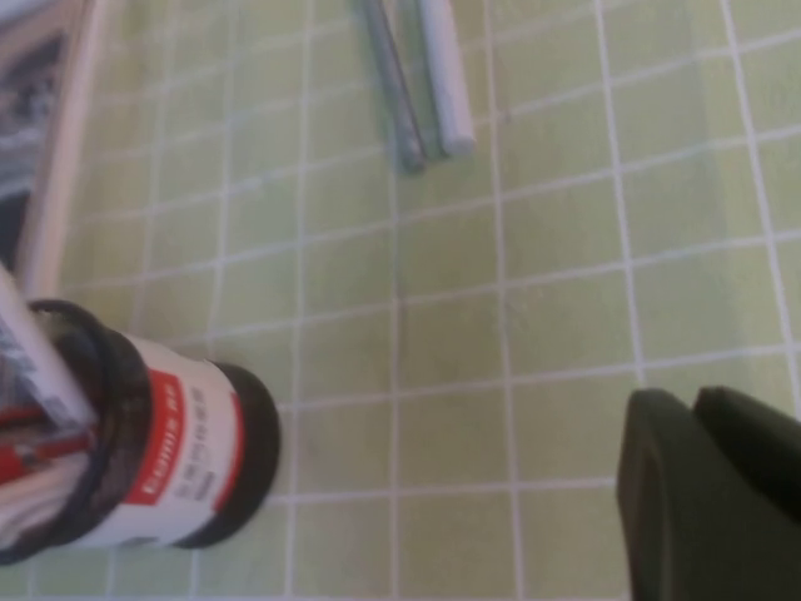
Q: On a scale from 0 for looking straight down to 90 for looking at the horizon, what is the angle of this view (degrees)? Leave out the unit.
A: 32
